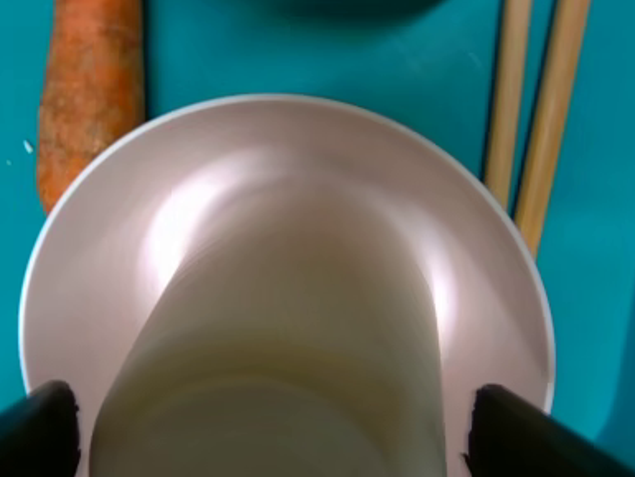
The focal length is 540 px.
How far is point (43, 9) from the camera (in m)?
0.161
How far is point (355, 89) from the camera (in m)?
0.153
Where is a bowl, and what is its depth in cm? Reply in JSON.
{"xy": [256, 169], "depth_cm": 12.8}
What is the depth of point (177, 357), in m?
0.091
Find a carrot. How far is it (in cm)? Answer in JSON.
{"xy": [91, 109], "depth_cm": 13.6}
